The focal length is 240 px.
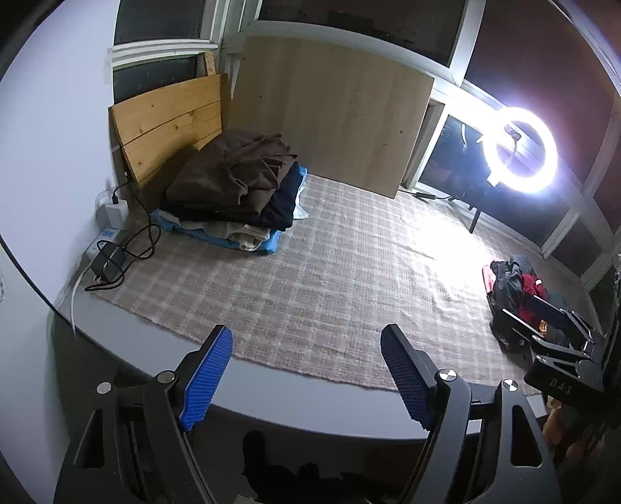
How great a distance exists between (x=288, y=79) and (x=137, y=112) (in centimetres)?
43.3

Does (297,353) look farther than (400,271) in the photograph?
No

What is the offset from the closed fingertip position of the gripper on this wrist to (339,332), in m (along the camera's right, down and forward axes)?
(0.049, 0.079, 0.234)

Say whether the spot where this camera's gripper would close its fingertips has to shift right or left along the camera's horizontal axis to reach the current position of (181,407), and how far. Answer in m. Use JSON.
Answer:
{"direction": "left", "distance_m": 0.041}

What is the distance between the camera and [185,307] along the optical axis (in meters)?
0.329

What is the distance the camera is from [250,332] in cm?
33.2

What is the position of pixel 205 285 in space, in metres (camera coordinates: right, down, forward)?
(-0.168, 0.039, 0.364)

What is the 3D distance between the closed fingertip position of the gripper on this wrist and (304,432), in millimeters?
227

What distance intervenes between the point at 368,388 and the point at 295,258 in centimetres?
26.5

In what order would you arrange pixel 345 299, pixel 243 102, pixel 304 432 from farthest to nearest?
pixel 243 102 → pixel 345 299 → pixel 304 432

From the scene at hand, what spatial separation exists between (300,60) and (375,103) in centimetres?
25.7

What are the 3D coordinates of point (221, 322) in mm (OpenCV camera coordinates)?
(-128, 91, 328)

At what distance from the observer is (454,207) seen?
0.797 m

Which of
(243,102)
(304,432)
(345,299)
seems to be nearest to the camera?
(304,432)

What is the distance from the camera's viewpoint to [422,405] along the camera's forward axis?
6.8cm

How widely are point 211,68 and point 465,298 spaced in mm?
964

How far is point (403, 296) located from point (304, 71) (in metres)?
0.659

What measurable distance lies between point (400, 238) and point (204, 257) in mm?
460

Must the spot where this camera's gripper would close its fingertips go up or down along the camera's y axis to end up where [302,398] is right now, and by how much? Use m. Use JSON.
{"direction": "down", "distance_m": 0.150}

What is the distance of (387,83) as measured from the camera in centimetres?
51.8

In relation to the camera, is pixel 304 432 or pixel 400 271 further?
pixel 400 271

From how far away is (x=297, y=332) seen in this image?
1.147 feet

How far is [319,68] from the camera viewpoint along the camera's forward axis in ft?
1.706

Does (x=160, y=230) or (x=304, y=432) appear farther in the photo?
(x=160, y=230)

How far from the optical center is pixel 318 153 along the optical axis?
0.707 metres

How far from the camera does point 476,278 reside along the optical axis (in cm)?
54.2

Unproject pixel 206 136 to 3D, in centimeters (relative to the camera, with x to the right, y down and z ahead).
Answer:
(-30.2, -37.2, 59.5)
